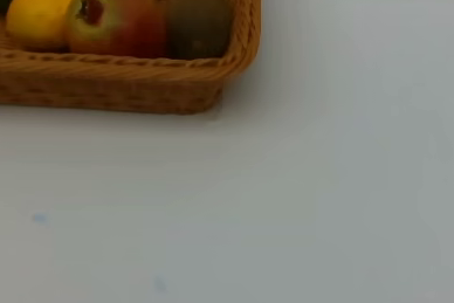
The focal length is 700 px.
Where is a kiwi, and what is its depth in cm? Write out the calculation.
Position in the image: (198, 11)
Edge pixels: (166, 20), (232, 20)
Size in the image = 232 − 166 = 66 px
Actual size ≈ 5.2 cm
Depth = focal length × actual size / size in the image = 700 × 5.2 / 66 = 55.2 cm
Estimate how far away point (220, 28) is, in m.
0.557
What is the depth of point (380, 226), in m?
0.485
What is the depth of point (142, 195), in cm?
49.9
